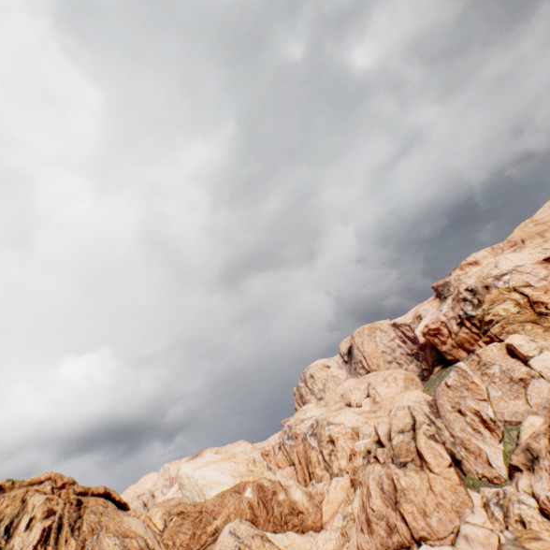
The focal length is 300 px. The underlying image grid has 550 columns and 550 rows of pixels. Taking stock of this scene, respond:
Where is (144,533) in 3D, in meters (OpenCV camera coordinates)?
(-16.87, 33.52, 40.06)

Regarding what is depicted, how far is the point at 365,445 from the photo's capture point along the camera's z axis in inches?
1289

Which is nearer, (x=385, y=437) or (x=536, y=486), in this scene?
(x=536, y=486)

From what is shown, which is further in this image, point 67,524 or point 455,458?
point 67,524

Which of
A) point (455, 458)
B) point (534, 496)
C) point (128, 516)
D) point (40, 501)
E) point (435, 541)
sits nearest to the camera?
point (534, 496)

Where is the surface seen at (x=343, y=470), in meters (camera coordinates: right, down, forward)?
(15.09, 42.50, 66.14)

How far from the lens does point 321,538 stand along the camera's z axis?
3624 cm

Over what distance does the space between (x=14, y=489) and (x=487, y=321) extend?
57336 millimetres

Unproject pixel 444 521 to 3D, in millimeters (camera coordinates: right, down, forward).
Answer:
(12720, 18405, 22607)

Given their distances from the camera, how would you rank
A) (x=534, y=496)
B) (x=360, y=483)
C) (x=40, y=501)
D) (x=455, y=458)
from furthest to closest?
(x=40, y=501)
(x=360, y=483)
(x=455, y=458)
(x=534, y=496)

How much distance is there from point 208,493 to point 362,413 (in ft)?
128

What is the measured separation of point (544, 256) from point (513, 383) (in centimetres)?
1334

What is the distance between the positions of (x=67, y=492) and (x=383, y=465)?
41193mm

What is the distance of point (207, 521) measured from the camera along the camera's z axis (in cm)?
4441

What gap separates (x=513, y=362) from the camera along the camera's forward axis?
25.7 meters

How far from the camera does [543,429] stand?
805 inches

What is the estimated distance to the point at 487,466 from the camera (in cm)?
2311

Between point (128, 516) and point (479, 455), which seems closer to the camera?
point (479, 455)

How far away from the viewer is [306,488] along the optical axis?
203ft

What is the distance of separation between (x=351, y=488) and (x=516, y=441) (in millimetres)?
39018

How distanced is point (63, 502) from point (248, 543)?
22.9 m

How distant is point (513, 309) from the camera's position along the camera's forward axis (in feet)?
94.1

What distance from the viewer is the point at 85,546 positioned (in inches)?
1296
